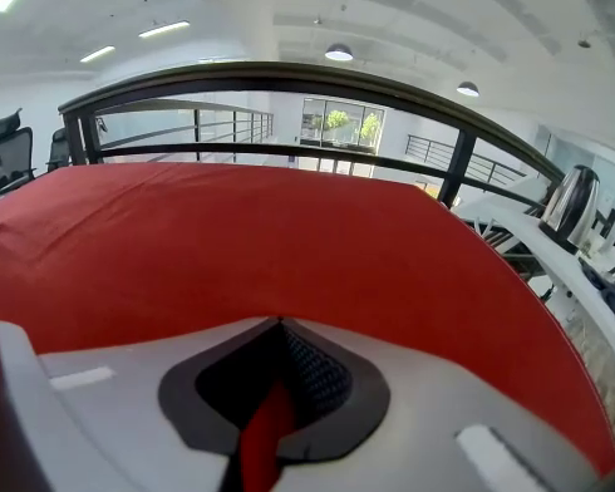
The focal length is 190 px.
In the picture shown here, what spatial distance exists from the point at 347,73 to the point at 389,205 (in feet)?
1.231

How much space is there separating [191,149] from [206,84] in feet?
0.695

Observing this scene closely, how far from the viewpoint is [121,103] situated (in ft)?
1.104

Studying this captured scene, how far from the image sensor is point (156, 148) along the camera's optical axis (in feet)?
1.539

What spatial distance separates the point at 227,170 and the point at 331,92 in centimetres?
34.7

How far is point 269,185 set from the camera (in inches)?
13.04

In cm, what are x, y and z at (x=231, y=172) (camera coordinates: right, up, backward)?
(-16.2, 15.8, -37.0)

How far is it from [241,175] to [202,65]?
14.25 inches

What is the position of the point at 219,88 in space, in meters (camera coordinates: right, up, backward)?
(-0.229, 0.427, -0.378)

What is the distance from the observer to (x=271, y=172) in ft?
1.302

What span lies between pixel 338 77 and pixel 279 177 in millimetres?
326

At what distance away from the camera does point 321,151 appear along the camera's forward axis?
53.7cm

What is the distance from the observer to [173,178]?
1.010 feet

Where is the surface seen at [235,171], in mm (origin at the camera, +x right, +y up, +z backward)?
(-156, 164, -376)

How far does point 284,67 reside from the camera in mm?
362

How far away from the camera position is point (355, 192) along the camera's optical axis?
0.358 meters

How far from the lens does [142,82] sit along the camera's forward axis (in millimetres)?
311

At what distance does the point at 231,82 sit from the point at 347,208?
458 millimetres
